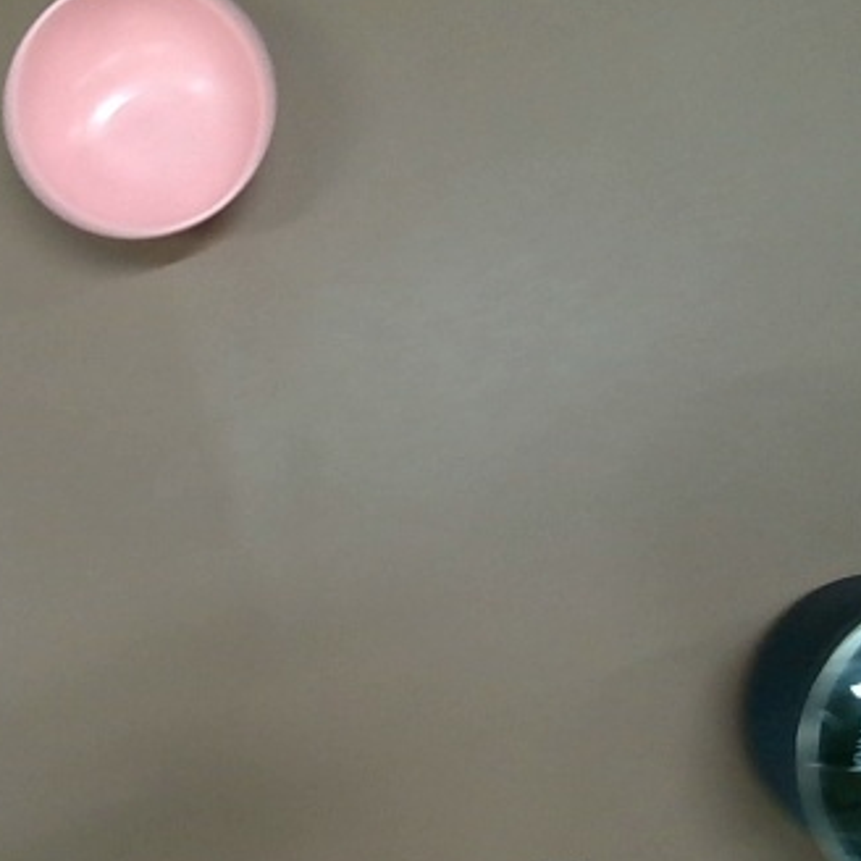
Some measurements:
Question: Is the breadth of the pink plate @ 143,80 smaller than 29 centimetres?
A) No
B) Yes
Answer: B) Yes

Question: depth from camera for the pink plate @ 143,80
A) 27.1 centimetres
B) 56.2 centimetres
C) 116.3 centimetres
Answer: B) 56.2 centimetres

